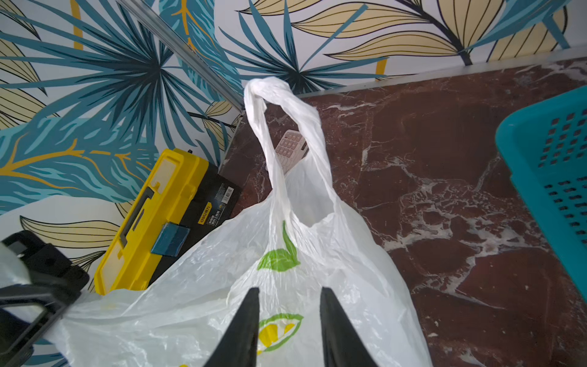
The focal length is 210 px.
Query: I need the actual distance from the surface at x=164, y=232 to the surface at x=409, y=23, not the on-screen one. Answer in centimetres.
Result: Roughly 60.5 cm
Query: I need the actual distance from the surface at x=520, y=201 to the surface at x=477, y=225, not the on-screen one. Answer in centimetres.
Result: Roughly 5.5 cm
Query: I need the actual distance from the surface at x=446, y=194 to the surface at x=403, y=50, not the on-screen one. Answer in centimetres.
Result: Roughly 27.7 cm
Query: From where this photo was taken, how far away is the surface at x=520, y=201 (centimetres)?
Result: Roughly 26.6 cm
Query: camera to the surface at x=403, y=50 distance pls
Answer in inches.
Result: Roughly 16.0 in
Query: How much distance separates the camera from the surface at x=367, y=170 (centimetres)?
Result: Roughly 39.9 cm
